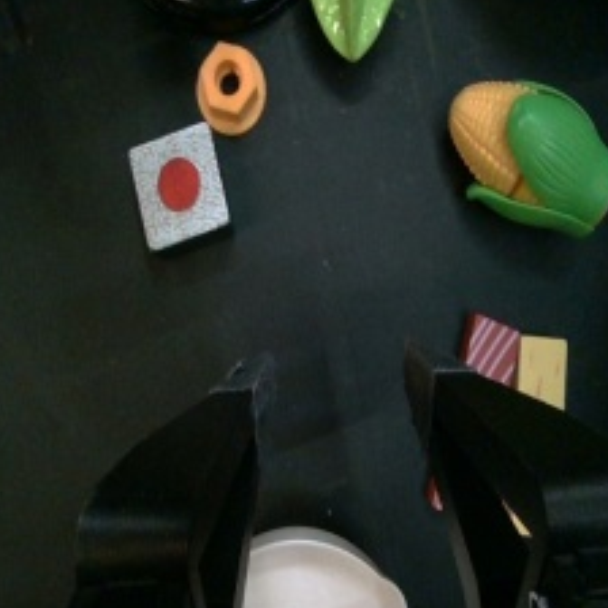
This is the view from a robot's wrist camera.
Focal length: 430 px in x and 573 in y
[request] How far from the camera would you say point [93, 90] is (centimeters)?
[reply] 21 centimeters
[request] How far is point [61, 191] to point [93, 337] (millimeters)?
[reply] 55 millimeters
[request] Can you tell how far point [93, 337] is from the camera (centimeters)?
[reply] 20 centimeters
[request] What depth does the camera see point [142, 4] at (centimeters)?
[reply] 21 centimeters
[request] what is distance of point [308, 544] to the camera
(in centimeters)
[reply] 19 centimeters
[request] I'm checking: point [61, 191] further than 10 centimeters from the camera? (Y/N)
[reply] Y
